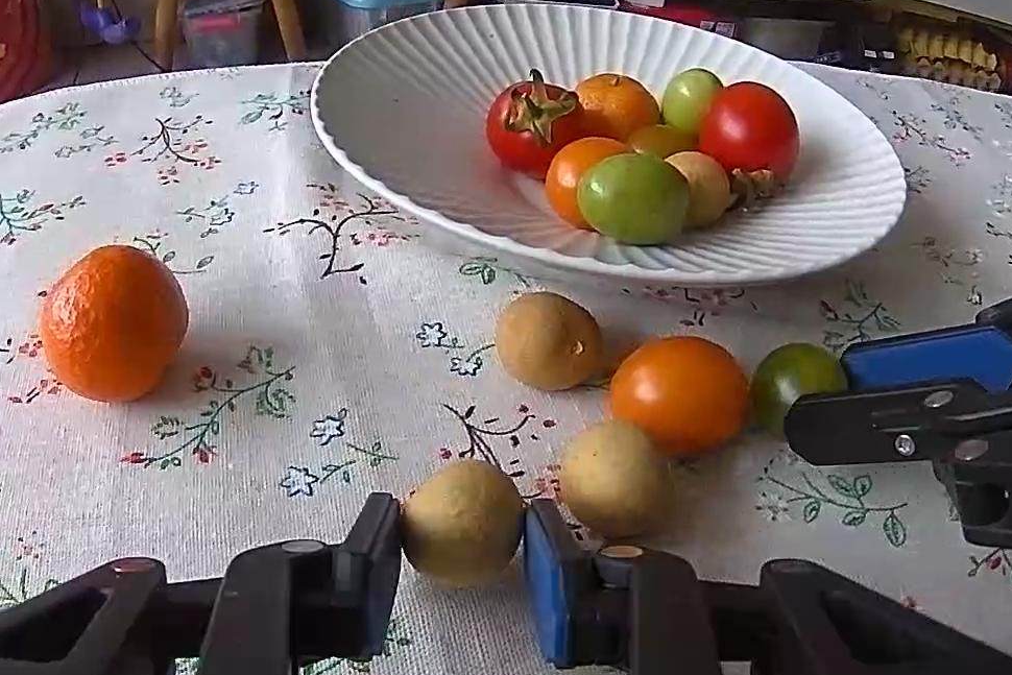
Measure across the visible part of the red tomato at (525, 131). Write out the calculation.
Actual size ≈ 3.4 cm
Edge pixels: (499, 161), (563, 89)
Size in the image = √((563 - 499)² + (161 - 89)²) = 96 px
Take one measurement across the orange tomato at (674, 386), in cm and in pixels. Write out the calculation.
Actual size ≈ 3.3 cm
Edge pixels: (630, 355), (738, 432)
Size in the image = √((738 - 630)² + (432 - 355)²) = 133 px
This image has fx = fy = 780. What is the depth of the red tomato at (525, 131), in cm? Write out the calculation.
Distance from the camera = focal length · actual size / size in the image = 780 · 3.4 / 96 = 27.6 cm
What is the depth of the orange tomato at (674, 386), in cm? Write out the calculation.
Distance from the camera = focal length · actual size / size in the image = 780 · 3.3 / 133 = 19.4 cm
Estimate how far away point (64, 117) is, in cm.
32.9
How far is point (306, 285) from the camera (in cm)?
23.9
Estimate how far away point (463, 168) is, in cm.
26.6
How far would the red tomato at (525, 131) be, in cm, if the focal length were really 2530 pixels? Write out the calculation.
Distance from the camera = focal length · actual size / size in the image = 2530 · 3.4 / 96 = 89.6 cm
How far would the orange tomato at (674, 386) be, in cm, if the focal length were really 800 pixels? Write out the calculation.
Distance from the camera = focal length · actual size / size in the image = 800 · 3.3 / 133 = 19.8 cm
